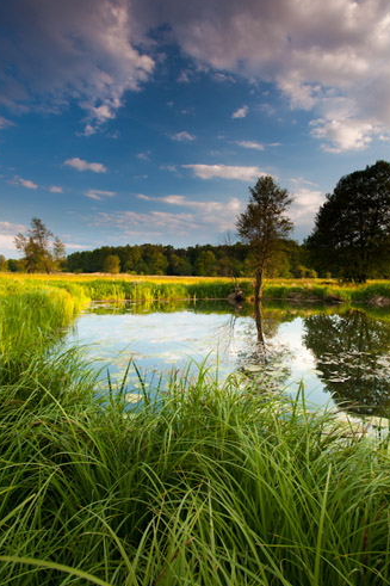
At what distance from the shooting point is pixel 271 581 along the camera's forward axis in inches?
51.5

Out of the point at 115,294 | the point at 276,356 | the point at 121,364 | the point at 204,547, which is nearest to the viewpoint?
the point at 204,547

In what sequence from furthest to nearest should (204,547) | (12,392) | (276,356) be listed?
(276,356), (12,392), (204,547)

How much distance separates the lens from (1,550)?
1.45m

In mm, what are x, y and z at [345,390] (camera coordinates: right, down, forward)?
(2354, 1518, 4878)

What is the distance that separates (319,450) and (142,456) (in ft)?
4.01

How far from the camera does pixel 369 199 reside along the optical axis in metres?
26.6

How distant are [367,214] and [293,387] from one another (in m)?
26.9

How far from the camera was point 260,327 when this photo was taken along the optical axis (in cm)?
1169

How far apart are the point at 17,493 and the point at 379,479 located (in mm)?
2005

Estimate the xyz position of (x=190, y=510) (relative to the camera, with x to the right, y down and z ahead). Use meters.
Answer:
(-0.02, 0.87, 1.30)

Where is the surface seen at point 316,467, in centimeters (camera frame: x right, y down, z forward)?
(71, 100, 184)

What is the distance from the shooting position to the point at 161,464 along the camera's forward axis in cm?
198

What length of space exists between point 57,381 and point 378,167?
31.5 meters

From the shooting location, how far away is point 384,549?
146cm

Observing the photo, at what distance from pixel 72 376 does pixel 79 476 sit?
1717 mm

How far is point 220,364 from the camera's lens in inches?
242

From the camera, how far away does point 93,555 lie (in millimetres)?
1432

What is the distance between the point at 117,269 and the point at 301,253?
171ft

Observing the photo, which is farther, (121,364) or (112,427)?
(121,364)

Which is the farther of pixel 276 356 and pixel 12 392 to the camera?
pixel 276 356

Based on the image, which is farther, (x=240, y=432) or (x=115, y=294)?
(x=115, y=294)

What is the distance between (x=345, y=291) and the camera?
2411cm
